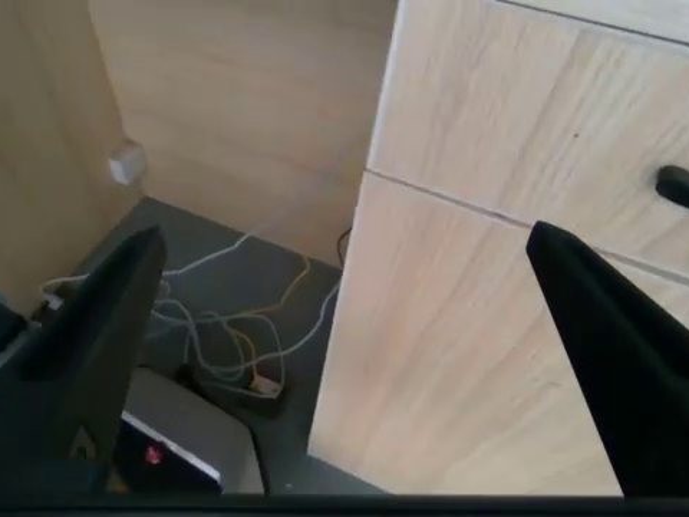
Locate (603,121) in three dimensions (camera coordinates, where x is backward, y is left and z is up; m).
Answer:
(-0.260, -0.140, 0.075)

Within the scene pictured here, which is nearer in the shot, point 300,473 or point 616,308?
point 616,308

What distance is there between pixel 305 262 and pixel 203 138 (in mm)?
397

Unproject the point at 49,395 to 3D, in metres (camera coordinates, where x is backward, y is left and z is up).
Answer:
(-0.068, 0.045, -0.021)

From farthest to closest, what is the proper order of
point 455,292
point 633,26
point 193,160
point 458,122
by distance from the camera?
point 193,160 > point 455,292 > point 458,122 > point 633,26

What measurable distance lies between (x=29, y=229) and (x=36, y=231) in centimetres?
2.1

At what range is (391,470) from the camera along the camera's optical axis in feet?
2.837

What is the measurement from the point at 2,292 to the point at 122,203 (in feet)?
1.216

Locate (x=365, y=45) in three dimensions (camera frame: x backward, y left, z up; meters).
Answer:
(-0.740, -0.032, 0.338)

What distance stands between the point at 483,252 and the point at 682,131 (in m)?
0.156

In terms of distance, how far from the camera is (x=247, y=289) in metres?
1.167

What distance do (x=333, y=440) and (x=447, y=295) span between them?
0.531 metres

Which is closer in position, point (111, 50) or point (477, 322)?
point (477, 322)

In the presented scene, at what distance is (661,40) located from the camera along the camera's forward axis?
21.9 centimetres

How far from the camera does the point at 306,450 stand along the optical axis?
0.999 meters

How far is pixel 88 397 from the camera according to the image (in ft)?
0.247

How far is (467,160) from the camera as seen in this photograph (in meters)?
0.312

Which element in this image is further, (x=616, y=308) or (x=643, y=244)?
(x=643, y=244)

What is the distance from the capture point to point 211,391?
1.041 m

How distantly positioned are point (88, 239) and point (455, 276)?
3.551 ft

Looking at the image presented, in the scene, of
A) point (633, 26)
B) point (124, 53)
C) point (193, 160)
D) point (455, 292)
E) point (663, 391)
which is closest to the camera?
point (663, 391)

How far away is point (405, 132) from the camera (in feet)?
1.016

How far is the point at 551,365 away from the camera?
1.491 ft
